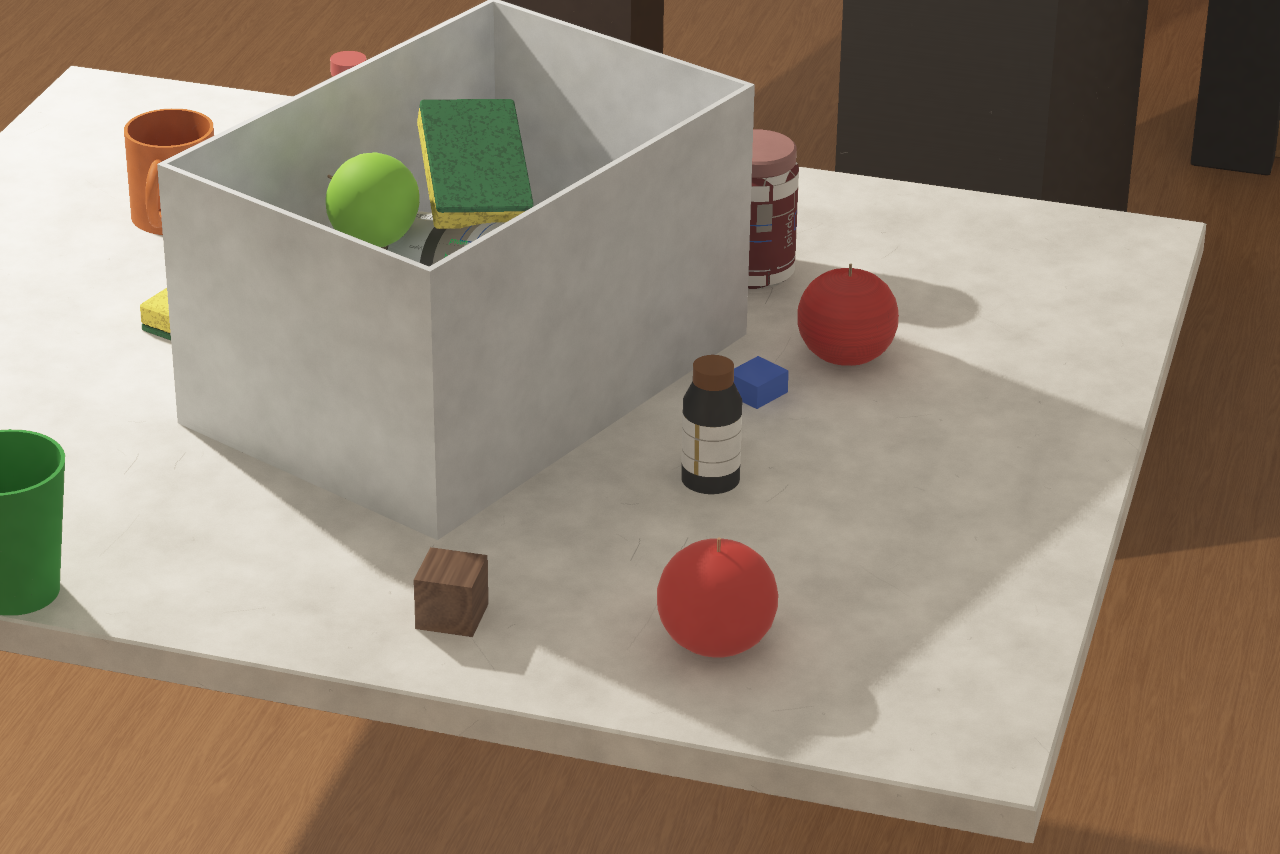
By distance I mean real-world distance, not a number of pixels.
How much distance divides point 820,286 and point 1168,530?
1.328m

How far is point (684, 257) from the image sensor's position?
7.831ft

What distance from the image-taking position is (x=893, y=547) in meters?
2.241

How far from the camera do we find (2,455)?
2.167 metres

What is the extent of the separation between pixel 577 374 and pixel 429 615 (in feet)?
0.870

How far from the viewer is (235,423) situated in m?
2.332

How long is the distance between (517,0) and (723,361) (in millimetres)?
1705

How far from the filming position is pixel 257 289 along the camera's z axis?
2.250m

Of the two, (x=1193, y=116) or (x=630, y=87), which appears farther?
(x=1193, y=116)

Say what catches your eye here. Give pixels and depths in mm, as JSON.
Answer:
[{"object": "block", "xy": [760, 381], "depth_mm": 2399}]

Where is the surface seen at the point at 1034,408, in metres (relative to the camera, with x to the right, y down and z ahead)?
(0.304, -0.014, 2.407)

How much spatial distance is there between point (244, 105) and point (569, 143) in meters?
0.447

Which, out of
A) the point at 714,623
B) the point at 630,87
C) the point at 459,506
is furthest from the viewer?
the point at 630,87

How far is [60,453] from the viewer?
2.137 meters

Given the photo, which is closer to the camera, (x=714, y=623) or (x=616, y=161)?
(x=714, y=623)

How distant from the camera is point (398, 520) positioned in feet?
7.417

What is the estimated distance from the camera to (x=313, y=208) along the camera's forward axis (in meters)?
2.415

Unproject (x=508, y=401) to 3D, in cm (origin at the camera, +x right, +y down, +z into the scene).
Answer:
(-9.5, -1.8, 225.7)
